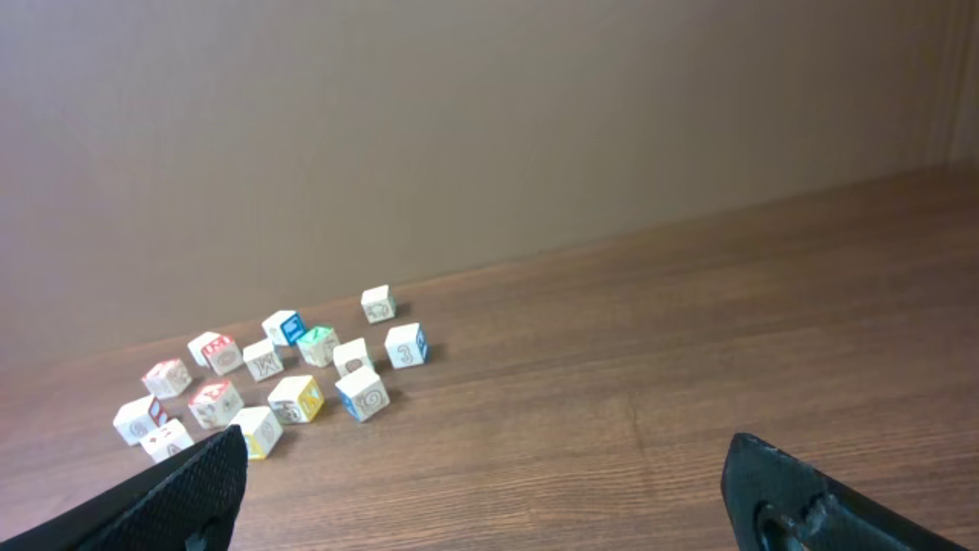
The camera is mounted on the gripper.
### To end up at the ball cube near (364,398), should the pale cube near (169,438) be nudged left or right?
right

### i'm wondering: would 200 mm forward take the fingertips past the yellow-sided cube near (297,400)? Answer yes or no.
No.

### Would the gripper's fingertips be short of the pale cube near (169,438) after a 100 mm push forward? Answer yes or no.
Yes.

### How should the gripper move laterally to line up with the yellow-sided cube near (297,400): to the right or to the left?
left

